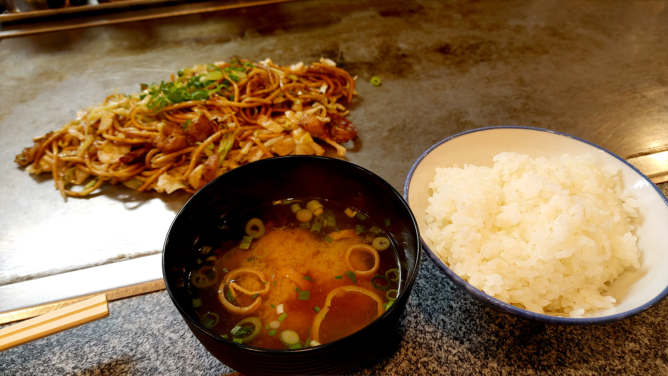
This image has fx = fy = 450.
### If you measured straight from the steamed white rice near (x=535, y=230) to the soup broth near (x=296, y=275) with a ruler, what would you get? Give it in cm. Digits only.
11.7

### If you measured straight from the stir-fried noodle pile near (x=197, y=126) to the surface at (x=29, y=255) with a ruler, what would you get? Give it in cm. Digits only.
13.8

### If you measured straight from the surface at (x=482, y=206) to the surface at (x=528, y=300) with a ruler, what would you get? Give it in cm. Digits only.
4.9

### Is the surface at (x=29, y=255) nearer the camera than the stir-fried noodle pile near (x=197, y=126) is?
yes

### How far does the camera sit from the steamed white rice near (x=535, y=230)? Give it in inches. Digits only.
8.4

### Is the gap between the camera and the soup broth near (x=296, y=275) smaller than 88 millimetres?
no

